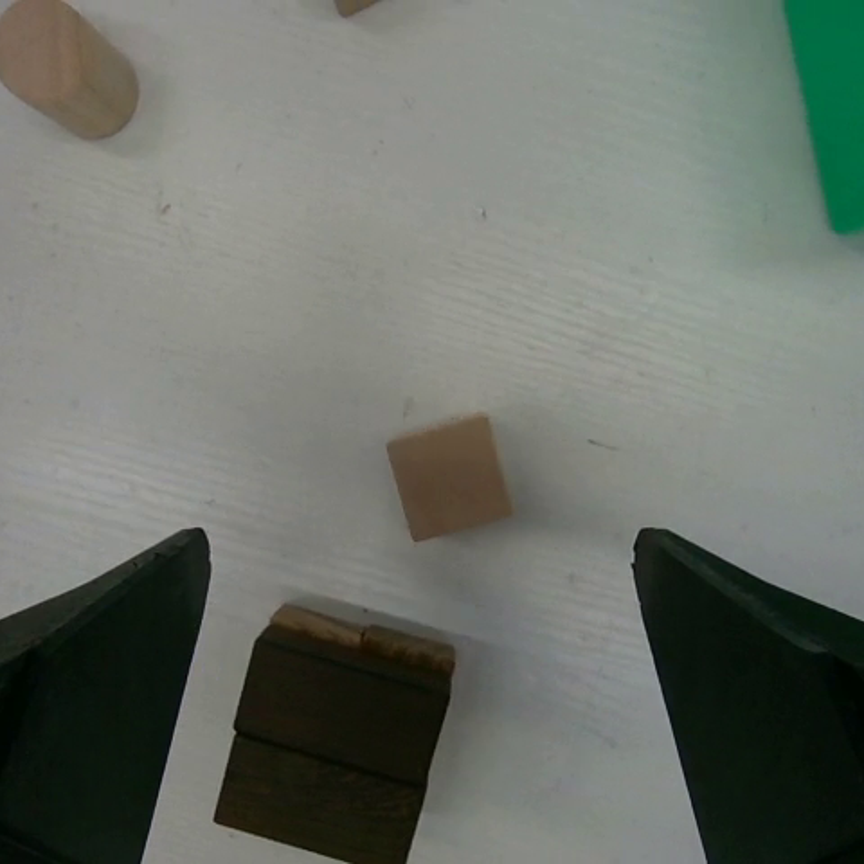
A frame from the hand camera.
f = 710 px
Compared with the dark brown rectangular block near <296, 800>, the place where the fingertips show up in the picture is higher.
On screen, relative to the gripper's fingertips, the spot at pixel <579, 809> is lower.
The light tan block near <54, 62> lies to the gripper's left.
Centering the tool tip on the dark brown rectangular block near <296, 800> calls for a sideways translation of 4 cm left.
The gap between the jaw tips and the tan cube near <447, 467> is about 5 cm.
